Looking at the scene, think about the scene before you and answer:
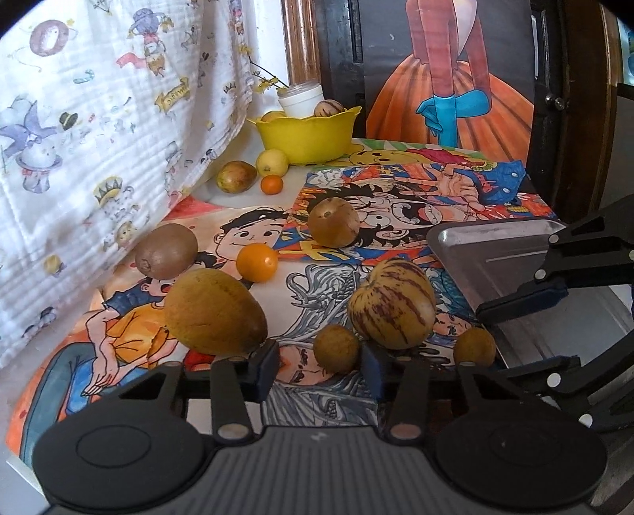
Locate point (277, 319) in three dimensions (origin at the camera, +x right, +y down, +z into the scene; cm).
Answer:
(-2.9, 3.1, 20.3)

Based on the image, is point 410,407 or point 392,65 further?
point 392,65

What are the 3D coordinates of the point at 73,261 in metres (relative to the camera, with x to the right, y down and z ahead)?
(-0.184, -0.010, 0.163)

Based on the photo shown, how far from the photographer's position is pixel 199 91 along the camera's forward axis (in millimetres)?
334

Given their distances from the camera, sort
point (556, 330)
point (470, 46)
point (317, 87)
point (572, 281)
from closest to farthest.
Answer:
point (572, 281)
point (556, 330)
point (317, 87)
point (470, 46)

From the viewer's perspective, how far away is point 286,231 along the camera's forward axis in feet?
1.033

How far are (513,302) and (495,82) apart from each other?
927 mm

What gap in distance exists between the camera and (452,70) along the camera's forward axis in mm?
669

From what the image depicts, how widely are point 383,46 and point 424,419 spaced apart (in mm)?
938

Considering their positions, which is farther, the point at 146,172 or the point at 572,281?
the point at 146,172

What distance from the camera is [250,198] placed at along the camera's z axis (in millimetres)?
411

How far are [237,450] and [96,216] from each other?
0.220 metres

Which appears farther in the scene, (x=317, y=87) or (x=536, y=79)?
(x=536, y=79)

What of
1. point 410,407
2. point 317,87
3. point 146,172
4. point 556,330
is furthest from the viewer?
point 317,87

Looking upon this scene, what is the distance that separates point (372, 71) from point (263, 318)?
0.851 m

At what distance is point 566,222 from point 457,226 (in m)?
0.876

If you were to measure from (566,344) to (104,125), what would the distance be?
0.397 metres

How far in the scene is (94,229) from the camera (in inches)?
7.11

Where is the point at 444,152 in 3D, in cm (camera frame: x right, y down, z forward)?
(28.1, -27.6, 57.9)

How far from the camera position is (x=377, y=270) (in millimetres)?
167

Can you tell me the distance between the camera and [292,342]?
0.607ft

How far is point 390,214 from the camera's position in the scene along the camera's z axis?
333 millimetres

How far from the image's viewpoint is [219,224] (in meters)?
0.345
